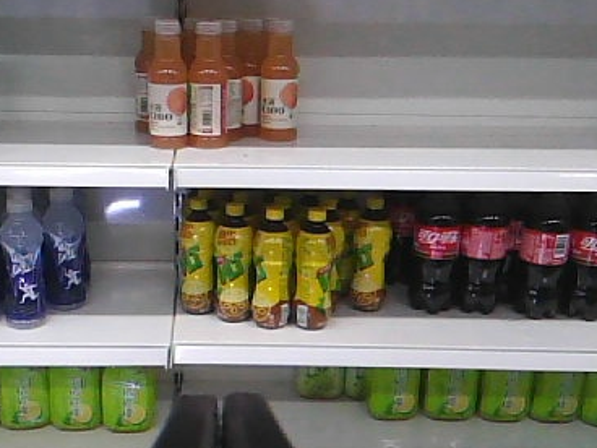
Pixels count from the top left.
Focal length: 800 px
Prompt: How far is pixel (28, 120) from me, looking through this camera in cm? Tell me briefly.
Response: Somewhere near 132 cm.

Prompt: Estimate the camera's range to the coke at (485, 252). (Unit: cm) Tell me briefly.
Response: The depth is 126 cm.

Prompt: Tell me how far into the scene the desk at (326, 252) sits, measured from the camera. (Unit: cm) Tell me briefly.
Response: I don't see any desk in this image.

